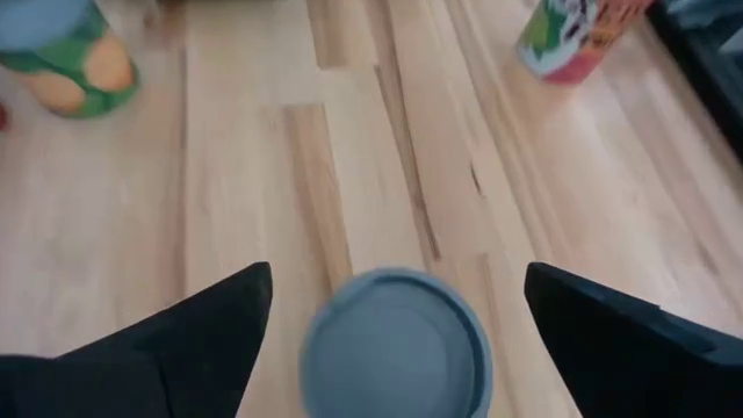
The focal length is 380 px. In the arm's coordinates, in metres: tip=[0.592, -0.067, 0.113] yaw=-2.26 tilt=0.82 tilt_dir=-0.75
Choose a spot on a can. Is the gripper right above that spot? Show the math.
Can: at (574, 29)
Where the gripper would land: (373, 334)
Offset right in the image ≈ 0.131 m
Offset up in the image ≈ 0.191 m
Image right, in the arm's axes = (cos(yaw), sin(yaw)) = (cos(-2.26), sin(-2.26)) = (-0.636, -0.772)
Image up, in the arm's axes = (-sin(yaw), cos(yaw)) = (0.772, -0.636)
Move = offset right × image right + offset up × image up = 0.131 × (-0.636, -0.772) + 0.191 × (0.772, -0.636) = (0.064, -0.223) m
New position = tip + move = (0.592, -0.067) + (0.064, -0.223) = (0.656, -0.290) m
Distance to move = √(0.064² + (-0.223)²) = 0.232 m
Lined up (within 0.02 m)? 0.232 ≥ 0.02, so no
